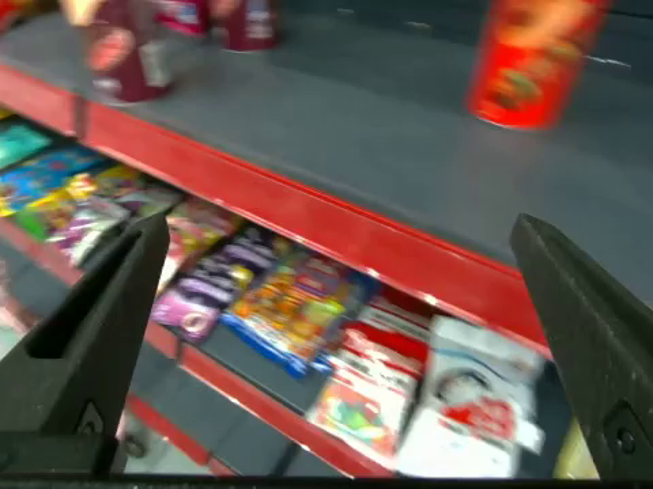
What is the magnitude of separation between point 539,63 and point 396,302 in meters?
0.479

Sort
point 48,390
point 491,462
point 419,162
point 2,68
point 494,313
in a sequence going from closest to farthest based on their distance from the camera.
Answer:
point 48,390 < point 494,313 < point 419,162 < point 2,68 < point 491,462

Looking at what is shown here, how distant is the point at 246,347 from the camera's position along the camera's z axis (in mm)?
684

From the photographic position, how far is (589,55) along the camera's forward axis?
438 mm

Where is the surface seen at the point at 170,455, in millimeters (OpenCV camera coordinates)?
(-375, 511, 1062)

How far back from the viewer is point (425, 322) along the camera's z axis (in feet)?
2.294

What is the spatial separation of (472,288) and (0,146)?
1.227 m

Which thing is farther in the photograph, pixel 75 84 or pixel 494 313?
pixel 75 84

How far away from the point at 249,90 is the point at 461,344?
0.449m

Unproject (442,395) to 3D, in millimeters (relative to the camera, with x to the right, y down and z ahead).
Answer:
(155, 202, 605)

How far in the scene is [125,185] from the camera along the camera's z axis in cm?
98.7

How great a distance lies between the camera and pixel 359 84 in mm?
419

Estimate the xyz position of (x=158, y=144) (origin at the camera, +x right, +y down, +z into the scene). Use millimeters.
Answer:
(-133, -79, 349)

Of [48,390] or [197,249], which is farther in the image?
[197,249]

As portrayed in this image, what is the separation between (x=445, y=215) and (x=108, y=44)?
0.276m

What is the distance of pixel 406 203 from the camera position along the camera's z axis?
0.288 meters

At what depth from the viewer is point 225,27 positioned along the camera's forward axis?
446 millimetres

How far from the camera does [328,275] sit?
74.7 cm

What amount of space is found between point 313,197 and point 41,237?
0.786 meters

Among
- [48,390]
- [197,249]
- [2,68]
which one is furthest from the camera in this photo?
[197,249]

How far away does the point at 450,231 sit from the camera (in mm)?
268

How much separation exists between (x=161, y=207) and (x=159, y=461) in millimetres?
616

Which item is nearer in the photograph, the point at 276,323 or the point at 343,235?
the point at 343,235
